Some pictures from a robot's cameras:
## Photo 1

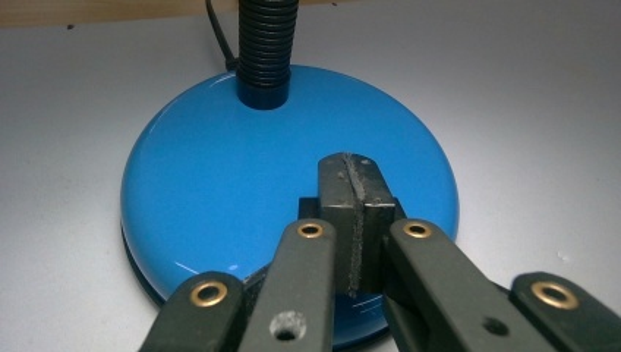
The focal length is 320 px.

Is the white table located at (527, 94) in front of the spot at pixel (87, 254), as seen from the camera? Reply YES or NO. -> NO
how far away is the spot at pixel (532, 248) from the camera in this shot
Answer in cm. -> 14.3 cm
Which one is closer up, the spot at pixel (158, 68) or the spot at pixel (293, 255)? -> the spot at pixel (293, 255)
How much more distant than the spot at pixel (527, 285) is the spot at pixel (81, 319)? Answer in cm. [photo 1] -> 5.0 cm
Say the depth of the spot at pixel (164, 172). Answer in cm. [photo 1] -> 11.9 cm
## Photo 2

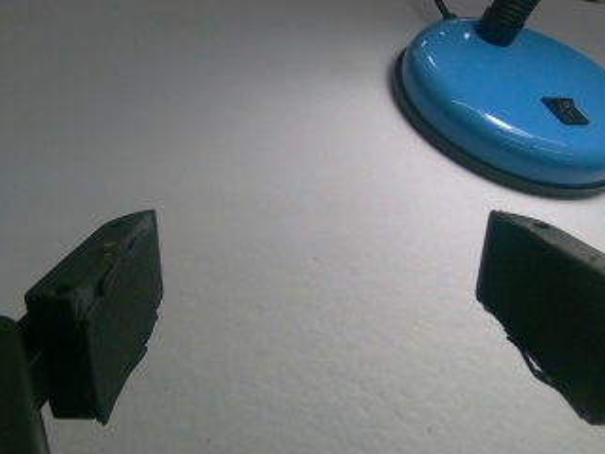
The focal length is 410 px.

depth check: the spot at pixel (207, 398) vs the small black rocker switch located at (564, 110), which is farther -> the small black rocker switch located at (564, 110)
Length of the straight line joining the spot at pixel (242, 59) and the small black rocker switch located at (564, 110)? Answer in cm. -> 17.5 cm
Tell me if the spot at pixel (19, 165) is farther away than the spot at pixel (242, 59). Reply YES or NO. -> NO
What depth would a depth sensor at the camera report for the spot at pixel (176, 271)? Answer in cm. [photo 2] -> 14.6 cm
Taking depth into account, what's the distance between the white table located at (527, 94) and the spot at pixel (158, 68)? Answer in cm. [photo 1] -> 25.2 cm
